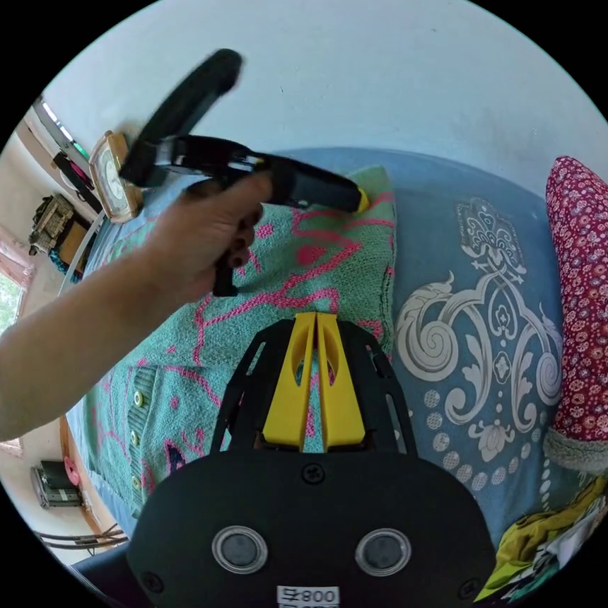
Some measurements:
distance camera the spot at pixel <155, 433>
(in centimeters)
25 cm
Now find how far the spot at pixel <326, 141> is from the spot at pixel <346, 462>. (in centimeters)
62 cm
Give the 3D distance separating the spot at pixel <411, 372> and the spot at pixel <358, 300>. (in centimeters)
11 cm
Tell me the distance between the camera and the spot at pixel <411, 372>. (in centimeters)
21 cm
Which of the spot at pixel <189, 399> and the spot at pixel <358, 300> is at the front, depth-wise?
The spot at pixel <358, 300>
depth of the spot at pixel <326, 141>
(in centimeters)
43 cm
Depth reading at the spot at pixel <321, 276>? (in centimeters)
24 cm
More than 2 cm between the camera and the spot at pixel <346, 462>? (yes/no)
Yes
